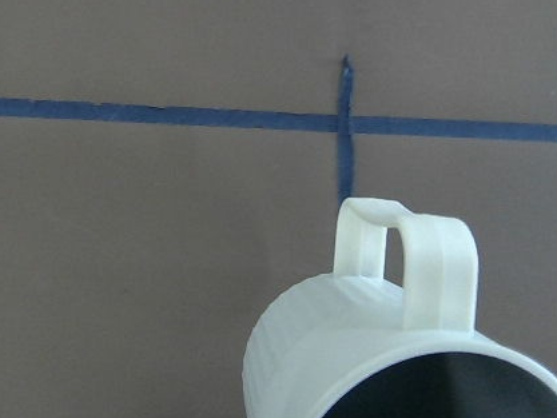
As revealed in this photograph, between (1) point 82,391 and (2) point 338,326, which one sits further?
(1) point 82,391

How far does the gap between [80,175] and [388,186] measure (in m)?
0.164

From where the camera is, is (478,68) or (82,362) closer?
(82,362)

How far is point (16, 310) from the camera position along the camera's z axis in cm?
30.8

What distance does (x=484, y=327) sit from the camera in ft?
1.138

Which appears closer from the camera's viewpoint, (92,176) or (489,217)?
(92,176)

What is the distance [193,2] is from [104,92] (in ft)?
0.229

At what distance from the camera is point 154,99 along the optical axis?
0.326 meters

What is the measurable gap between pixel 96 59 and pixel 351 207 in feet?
0.555

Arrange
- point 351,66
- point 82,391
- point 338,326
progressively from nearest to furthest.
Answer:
point 338,326
point 82,391
point 351,66

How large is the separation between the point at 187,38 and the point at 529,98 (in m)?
0.196

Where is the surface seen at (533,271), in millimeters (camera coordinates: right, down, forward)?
(139, 34, 353)

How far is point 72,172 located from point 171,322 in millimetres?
93

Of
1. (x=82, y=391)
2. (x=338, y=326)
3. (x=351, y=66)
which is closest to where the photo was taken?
(x=338, y=326)

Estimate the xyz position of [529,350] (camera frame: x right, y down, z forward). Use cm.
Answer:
(13.4, 7.5, 34.9)

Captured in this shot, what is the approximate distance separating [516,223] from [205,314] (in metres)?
0.177

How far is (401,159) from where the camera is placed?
346mm

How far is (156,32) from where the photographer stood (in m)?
0.329

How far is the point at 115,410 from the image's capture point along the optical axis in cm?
31.3

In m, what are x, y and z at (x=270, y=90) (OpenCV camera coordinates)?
(-0.004, -0.065, 0.337)

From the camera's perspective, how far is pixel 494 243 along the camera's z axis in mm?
351

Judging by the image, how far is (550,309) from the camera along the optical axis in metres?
0.353

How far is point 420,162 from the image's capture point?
13.67 inches
